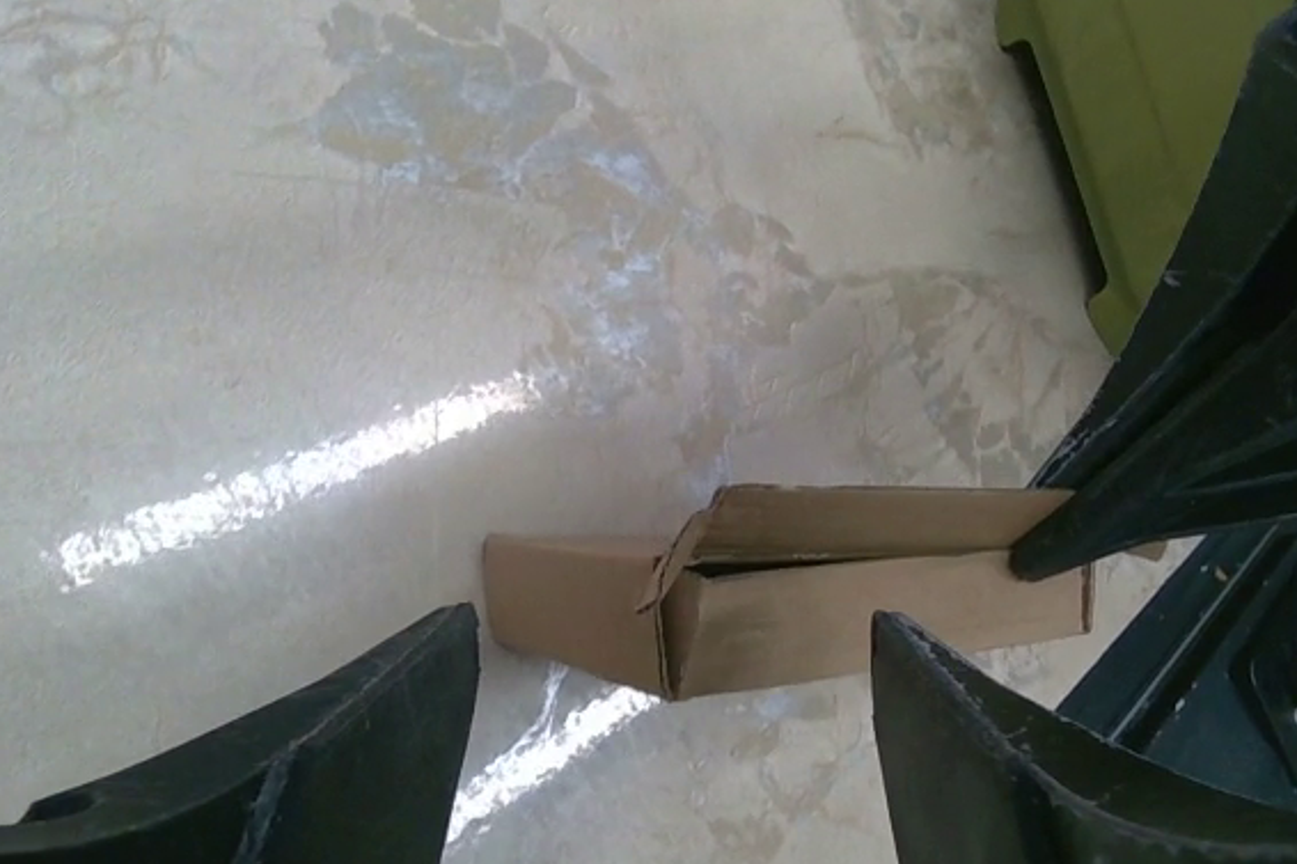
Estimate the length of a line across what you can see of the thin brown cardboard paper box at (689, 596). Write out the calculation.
Real span ≈ 12.4 cm
Opposite edges: (493, 629), (1008, 544)
Span in the image = √((1008 - 493)² + (629 - 544)²) = 522 px
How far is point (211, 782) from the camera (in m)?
0.078
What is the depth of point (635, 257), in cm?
27.4
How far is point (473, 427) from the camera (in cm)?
23.2
